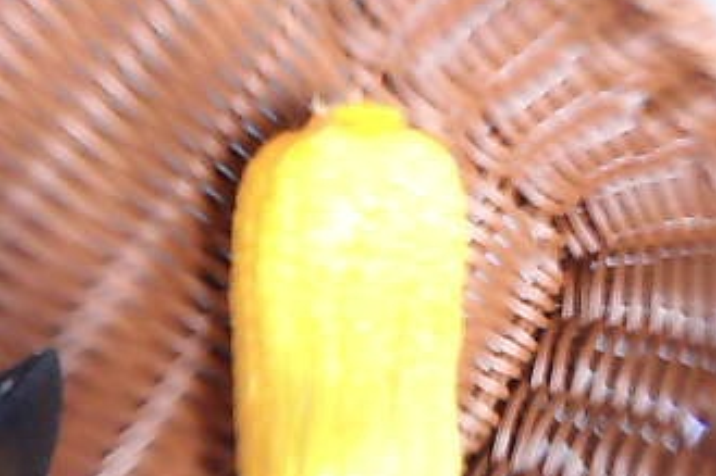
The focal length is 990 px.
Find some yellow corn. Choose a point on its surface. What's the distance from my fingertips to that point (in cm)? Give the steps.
Where the fingertips would meet: pixel (396, 379), depth ≈ 13.3 cm
Yellow corn: pixel (349, 396), depth ≈ 19.3 cm
Ahead = object depth - fingertip depth = 19.3 - 13.3 = 6.0 cm
Right of the fingertips ≈ -0.9 cm
Down from the fingertips ≈ 1.6 cm
Distance = √(ahead² + right² + down²) = √(6.0² + (-0.9)² + 1.6²) = 6.3 cm
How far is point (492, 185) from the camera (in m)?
0.245
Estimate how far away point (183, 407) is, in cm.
21.2
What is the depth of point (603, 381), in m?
0.231
